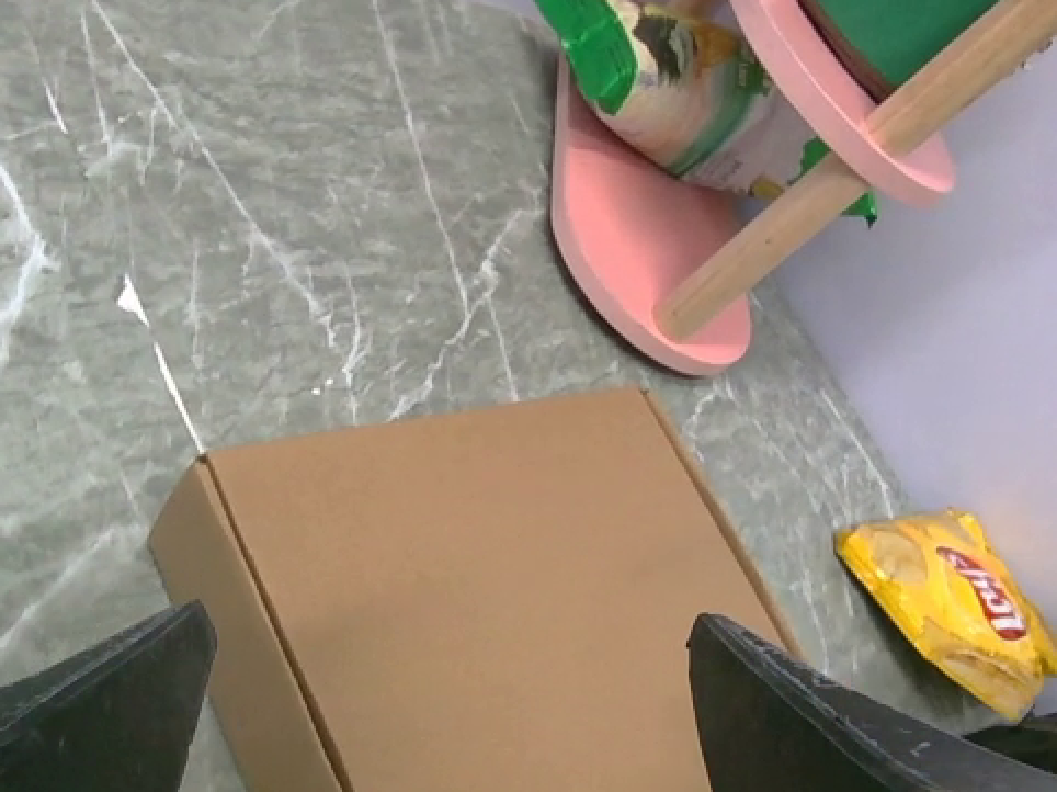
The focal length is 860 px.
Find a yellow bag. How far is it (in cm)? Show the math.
Pixel: (933, 573)
Opposite edges: (893, 521), (1037, 693)
Span in the image = √((1037 - 893)² + (693 - 521)²) = 224 px
Real span ≈ 15.4 cm
Distance from the camera = focal length × real span / span in the image = 860 × 15.4 / 224 = 59.1 cm
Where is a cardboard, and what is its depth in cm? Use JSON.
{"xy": [455, 602], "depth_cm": 31.6}
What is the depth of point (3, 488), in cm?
31.0
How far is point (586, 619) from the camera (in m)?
0.348
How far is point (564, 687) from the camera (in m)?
0.325
